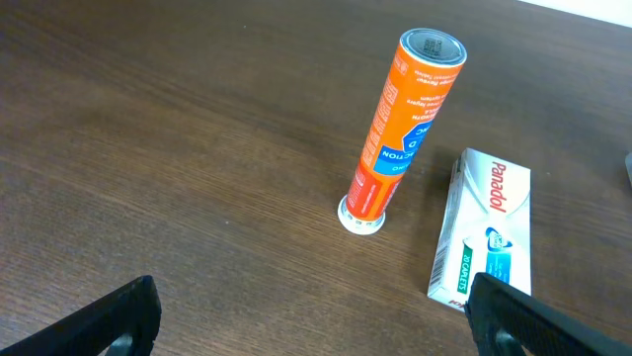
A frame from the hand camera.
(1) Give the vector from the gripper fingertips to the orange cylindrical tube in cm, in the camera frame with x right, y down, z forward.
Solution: (4.7, -8.4, 3.5)
